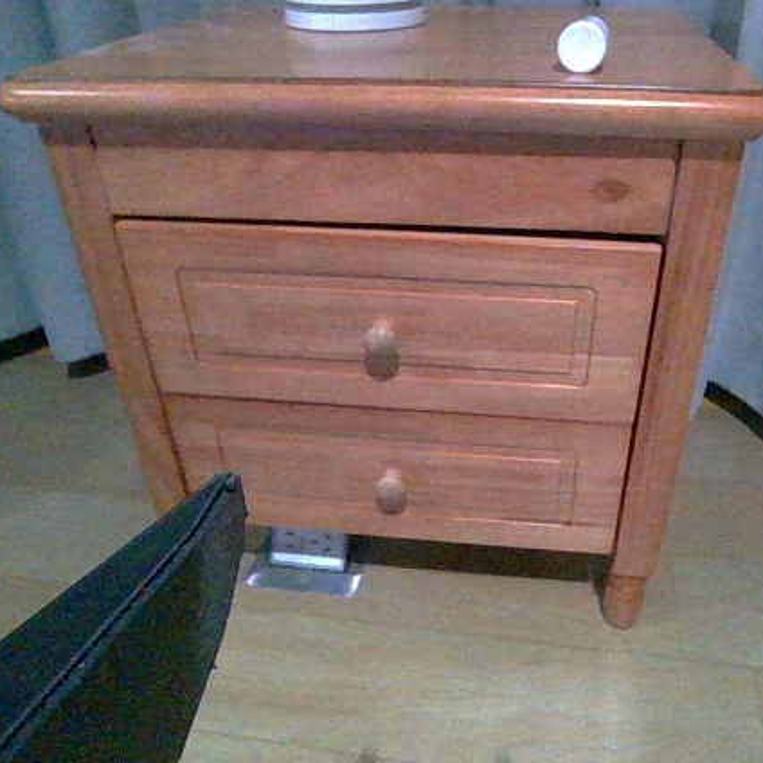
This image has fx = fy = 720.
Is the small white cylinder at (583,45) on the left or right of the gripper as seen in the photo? right
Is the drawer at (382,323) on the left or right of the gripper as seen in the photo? left
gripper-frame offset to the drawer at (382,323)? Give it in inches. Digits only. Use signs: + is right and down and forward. (-2.9, 6.9, 14.6)
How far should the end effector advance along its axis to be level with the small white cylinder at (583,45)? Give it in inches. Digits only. 15.3
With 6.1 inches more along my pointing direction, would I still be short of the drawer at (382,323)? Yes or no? Yes.
